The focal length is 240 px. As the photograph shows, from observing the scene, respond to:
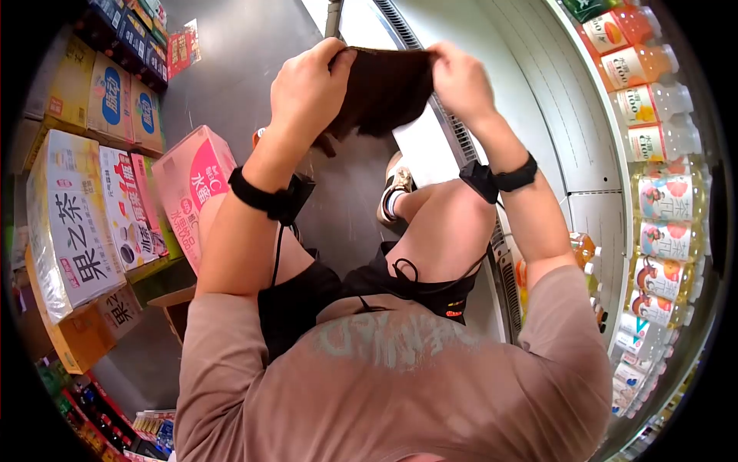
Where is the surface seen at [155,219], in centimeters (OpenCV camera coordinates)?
(-65.9, -0.3, 51.8)

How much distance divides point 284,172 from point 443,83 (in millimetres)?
213

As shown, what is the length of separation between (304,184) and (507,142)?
0.26 m

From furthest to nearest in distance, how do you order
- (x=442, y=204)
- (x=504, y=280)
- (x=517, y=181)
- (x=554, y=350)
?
(x=504, y=280) > (x=442, y=204) > (x=517, y=181) > (x=554, y=350)

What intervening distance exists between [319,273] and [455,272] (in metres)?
0.28

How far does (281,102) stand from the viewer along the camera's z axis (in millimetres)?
208

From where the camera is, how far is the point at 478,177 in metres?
0.30

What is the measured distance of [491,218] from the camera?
0.39 m

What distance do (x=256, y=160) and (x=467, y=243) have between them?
35.4 cm

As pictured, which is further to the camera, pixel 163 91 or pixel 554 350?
pixel 163 91

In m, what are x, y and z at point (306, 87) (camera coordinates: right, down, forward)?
(-0.058, -0.127, 0.197)

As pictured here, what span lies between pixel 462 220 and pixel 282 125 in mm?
318

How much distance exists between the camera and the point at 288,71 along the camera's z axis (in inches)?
7.87

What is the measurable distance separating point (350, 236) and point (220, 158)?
53.3cm

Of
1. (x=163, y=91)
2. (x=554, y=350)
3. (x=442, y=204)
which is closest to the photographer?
(x=554, y=350)

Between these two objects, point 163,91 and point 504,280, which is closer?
point 504,280

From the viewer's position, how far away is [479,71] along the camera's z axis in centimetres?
21.8

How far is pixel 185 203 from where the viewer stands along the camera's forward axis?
54.7 cm

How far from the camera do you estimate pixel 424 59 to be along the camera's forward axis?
0.868ft

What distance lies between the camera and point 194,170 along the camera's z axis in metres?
0.55

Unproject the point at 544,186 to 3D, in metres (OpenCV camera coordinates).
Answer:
(0.231, -0.043, 0.241)

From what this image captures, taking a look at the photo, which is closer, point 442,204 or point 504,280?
point 442,204

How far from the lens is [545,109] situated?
0.61 meters
